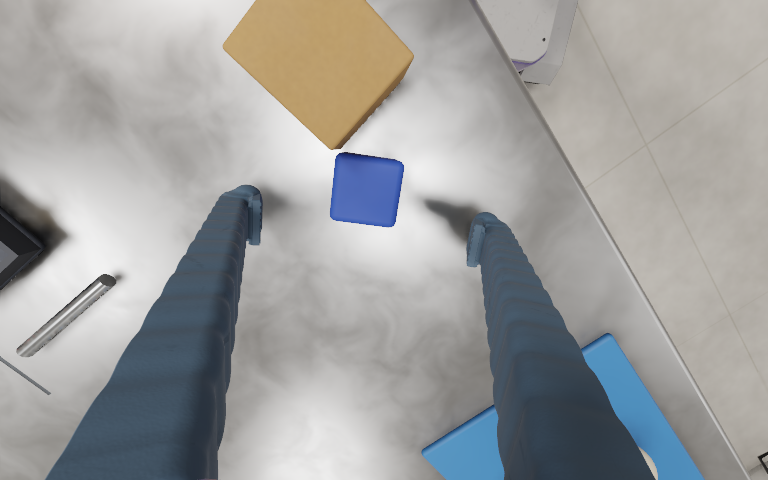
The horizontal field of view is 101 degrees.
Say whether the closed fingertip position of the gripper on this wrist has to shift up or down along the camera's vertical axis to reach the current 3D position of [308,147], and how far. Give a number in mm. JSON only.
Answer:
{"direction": "up", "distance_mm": 73}

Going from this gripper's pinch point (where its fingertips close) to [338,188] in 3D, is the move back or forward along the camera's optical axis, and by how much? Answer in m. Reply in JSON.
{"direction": "back", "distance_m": 0.029}

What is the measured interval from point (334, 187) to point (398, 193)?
56 millimetres

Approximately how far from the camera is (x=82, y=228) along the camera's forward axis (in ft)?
1.040

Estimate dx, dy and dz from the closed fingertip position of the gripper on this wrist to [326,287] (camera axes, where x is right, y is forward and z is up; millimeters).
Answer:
(-48, 45, -67)

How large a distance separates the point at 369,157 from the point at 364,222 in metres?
0.056

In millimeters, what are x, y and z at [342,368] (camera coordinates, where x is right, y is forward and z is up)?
(-49, 378, -152)

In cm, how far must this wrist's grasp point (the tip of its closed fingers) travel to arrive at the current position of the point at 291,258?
9.6

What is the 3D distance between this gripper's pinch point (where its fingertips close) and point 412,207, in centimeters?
5.4

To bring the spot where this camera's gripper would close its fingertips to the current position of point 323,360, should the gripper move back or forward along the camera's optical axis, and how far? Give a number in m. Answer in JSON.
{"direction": "forward", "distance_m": 0.071}

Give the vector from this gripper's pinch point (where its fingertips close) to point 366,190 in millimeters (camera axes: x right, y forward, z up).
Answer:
(0, -27, 27)

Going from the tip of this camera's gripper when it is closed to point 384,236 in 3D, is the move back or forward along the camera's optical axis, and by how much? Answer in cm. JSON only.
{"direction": "forward", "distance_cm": 3.2}

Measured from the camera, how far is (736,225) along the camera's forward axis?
127.7 centimetres

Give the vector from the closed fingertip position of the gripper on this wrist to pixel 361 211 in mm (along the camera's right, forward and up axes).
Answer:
(-5, -22, 9)

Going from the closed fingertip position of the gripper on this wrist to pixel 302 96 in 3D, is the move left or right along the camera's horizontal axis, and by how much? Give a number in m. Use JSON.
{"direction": "left", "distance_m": 0.043}

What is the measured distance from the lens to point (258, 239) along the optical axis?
0.851 ft

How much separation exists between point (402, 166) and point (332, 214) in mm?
74

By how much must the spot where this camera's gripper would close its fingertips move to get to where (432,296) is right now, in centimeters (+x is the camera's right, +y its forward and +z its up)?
(6.9, 5.4, -7.9)

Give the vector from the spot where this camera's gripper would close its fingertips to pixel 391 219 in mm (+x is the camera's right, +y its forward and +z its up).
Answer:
(22, -19, 2)

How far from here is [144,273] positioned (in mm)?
333
